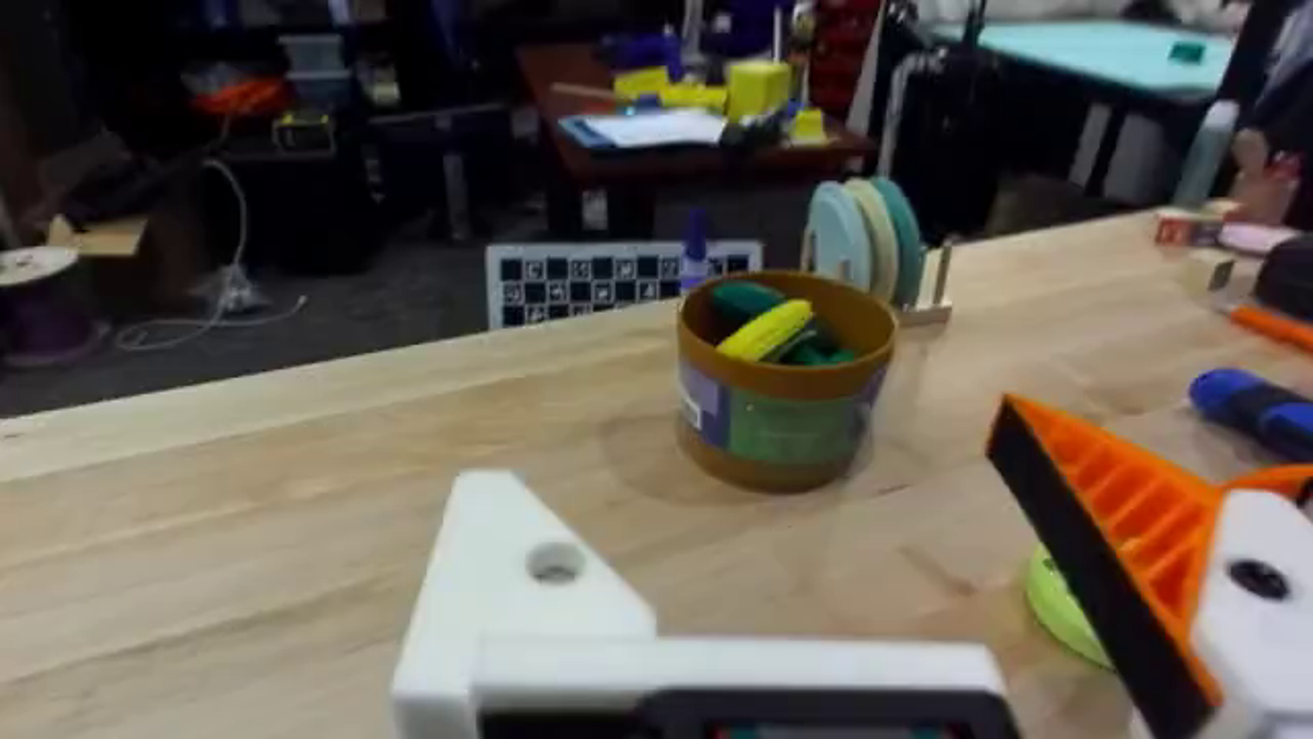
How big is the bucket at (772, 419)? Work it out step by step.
True span ≈ 11.9 cm
Opposite edges: (680, 368), (876, 392)
Apparent span = sqrt((876 - 680)^2 + (392 - 368)^2) = 197 px
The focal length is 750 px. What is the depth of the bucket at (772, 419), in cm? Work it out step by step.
Depth = focal length * true span / apparent span = 750 * 11.9 / 197 = 45.3 cm
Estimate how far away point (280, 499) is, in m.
0.476
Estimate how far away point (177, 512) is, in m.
0.465
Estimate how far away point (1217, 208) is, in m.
0.869
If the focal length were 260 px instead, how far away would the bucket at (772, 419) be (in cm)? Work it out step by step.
Depth = focal length * true span / apparent span = 260 * 11.9 / 197 = 15.7 cm
